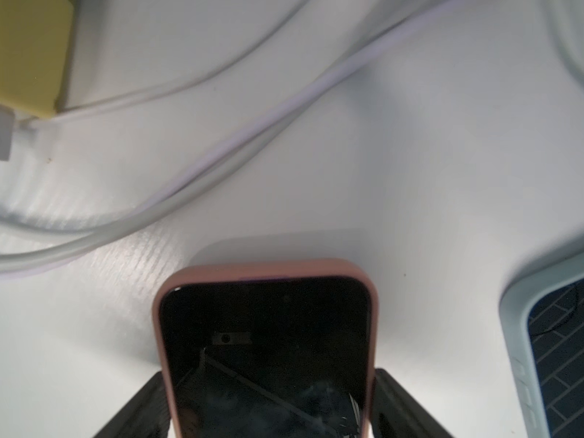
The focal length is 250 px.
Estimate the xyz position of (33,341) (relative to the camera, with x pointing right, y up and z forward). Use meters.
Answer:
(-0.100, -0.044, 0.085)

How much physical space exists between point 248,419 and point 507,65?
14.2 centimetres

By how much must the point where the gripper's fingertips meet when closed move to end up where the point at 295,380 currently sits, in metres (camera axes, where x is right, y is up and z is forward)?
(0.009, 0.002, -0.011)

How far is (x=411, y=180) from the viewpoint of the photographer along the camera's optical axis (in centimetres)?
9.3

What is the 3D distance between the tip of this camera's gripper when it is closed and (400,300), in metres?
0.057

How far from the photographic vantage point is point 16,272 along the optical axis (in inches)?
3.12

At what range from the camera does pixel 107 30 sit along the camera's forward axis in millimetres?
71

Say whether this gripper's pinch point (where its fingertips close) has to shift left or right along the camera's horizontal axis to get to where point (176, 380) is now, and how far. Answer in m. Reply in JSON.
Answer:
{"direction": "left", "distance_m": 0.031}

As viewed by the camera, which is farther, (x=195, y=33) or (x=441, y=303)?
(x=441, y=303)

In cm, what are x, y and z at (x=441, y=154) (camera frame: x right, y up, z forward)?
(5.2, 2.1, 9.2)

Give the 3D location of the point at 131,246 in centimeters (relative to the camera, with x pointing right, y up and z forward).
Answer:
(-5.9, -0.9, 8.5)

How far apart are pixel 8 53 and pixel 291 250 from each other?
0.093 meters

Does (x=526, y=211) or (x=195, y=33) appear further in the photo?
(x=526, y=211)

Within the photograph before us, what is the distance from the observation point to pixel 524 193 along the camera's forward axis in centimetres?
9.9

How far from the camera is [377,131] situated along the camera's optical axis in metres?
0.088

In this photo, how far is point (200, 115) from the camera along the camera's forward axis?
7.9 cm

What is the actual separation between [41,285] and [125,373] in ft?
0.150

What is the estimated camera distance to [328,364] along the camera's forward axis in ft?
0.271

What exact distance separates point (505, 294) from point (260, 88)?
0.122 metres

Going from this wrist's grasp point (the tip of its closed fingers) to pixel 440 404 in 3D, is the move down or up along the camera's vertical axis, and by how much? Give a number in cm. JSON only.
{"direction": "down", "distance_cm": 2.5}

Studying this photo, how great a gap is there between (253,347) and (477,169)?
9.9 cm

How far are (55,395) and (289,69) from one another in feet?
0.489

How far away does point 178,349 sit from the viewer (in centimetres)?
7.7

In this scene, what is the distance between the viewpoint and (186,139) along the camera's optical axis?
80mm
